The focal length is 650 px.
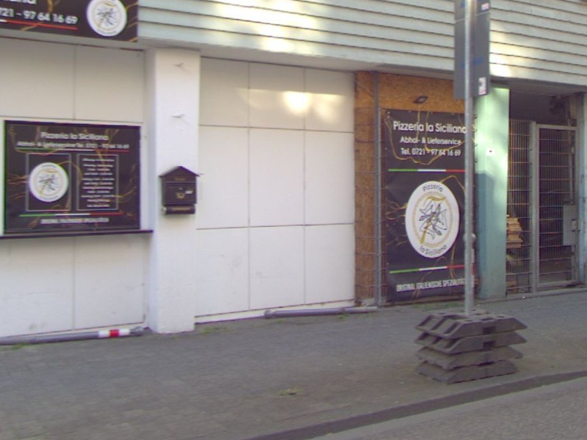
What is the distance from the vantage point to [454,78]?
5.37 meters

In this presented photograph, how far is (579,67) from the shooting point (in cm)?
986

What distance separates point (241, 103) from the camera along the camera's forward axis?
773 centimetres

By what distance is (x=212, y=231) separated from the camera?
7611mm

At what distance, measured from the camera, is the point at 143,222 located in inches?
283

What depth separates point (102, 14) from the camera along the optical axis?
6169 millimetres

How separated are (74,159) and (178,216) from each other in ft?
4.02

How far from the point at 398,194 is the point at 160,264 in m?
3.38

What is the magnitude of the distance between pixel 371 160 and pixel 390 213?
702 mm

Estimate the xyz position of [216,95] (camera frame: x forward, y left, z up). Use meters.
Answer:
(7.56, 0.90, 1.40)

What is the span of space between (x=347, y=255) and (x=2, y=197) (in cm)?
424

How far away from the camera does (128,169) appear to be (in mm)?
7055

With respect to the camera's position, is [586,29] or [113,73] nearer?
[113,73]

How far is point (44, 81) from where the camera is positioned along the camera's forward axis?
6.58 meters

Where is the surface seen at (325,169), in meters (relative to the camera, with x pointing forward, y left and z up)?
(8.38, -0.41, 0.63)

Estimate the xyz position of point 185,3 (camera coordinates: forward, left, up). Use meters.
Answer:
(6.68, 1.13, 2.18)

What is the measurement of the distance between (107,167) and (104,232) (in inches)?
26.5

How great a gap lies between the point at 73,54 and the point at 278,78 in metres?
2.46

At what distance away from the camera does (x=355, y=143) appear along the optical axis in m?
8.50

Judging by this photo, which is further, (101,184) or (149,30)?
(101,184)

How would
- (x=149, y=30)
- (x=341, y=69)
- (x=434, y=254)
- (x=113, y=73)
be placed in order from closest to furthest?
1. (x=149, y=30)
2. (x=113, y=73)
3. (x=341, y=69)
4. (x=434, y=254)

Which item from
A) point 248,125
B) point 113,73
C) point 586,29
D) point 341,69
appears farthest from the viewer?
point 586,29

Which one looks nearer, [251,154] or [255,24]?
[255,24]
